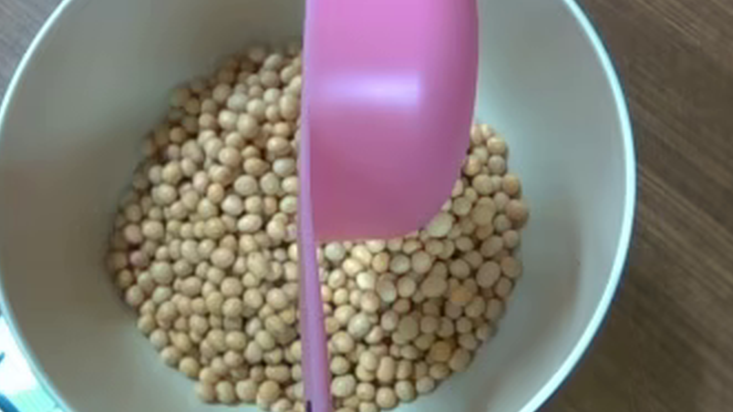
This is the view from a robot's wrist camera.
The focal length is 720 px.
- Which object lies further away from the lens, pixel x=43, y=222 or pixel x=647, y=399?
(A) pixel x=647, y=399 (B) pixel x=43, y=222
- A
- How far off is pixel x=200, y=114 from whoever took this picture?
(A) 243 millimetres (B) 992 millimetres (C) 492 millimetres (D) 2004 millimetres
- A
- If I drew a straight line from pixel x=160, y=21 to pixel x=585, y=382, how long would it be?
(A) 192 millimetres (B) 117 millimetres
- A
- Between pixel x=641, y=244 and pixel x=34, y=218, which is nearer the lens?
(A) pixel x=641, y=244 (B) pixel x=34, y=218
- B
- Guess how far pixel x=585, y=382 is from the lens.
(A) 261 millimetres (B) 42 millimetres (C) 77 millimetres (D) 142 millimetres
- A
